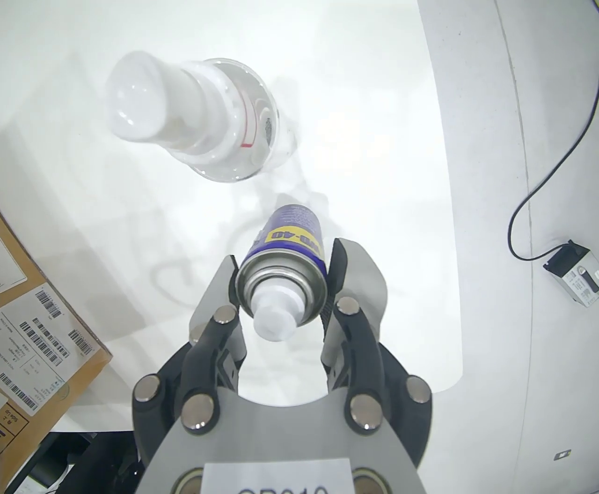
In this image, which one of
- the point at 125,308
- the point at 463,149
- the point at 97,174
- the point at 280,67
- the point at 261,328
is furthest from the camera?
the point at 463,149

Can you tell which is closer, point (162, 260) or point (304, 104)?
point (304, 104)

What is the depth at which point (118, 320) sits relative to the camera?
250 mm

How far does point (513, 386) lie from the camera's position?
1002mm

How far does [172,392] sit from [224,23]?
0.643 feet

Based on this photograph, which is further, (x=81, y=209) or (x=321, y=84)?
(x=81, y=209)

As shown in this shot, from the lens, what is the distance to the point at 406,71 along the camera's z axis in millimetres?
136

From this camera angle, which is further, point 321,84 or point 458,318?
point 458,318

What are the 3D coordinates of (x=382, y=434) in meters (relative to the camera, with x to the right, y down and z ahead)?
(0.023, 0.049, 0.056)

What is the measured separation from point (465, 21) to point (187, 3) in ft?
2.593

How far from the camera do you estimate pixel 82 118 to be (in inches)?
6.37

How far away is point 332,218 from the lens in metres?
0.180

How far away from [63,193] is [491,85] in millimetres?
944

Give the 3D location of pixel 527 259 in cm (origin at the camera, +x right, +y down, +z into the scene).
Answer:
(83.6, 5.2, 75.7)

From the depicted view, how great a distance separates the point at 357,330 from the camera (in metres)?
0.074

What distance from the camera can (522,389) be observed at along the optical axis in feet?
3.293

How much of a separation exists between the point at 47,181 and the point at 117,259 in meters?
0.091

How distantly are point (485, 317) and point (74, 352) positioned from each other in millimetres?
1209

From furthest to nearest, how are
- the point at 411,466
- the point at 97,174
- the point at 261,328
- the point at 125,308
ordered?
1. the point at 125,308
2. the point at 97,174
3. the point at 261,328
4. the point at 411,466

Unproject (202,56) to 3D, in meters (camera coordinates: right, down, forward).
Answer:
(-0.060, -0.124, 0.141)

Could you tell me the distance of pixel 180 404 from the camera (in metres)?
0.061

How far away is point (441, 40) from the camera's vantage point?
0.549 m

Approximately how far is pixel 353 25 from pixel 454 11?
2.393 ft
